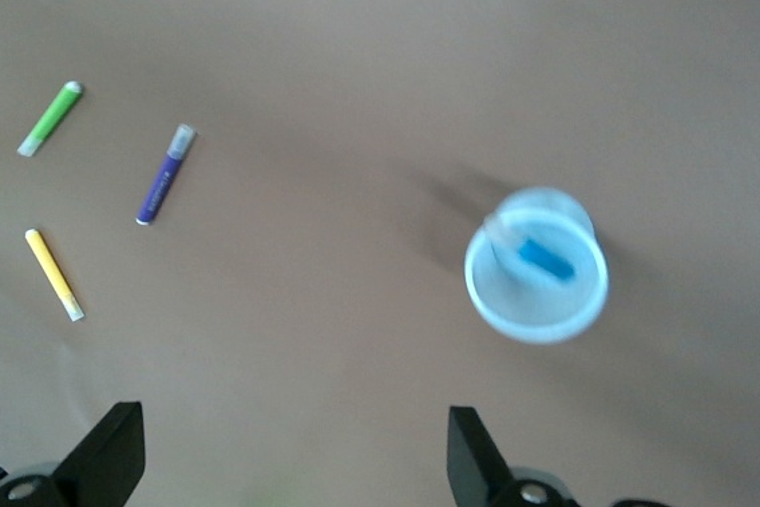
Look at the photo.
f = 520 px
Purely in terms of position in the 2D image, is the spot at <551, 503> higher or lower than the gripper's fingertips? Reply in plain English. In the 2D image, the spot at <551, 503> appears lower than the gripper's fingertips.
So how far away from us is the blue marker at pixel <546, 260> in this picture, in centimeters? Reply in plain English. I'd estimate 37.9 cm.
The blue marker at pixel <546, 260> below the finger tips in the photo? No.
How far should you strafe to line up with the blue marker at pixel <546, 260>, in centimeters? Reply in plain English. I'd say 16.8 cm right.
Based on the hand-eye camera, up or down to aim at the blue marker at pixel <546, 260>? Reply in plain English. Go up to aim at the blue marker at pixel <546, 260>.
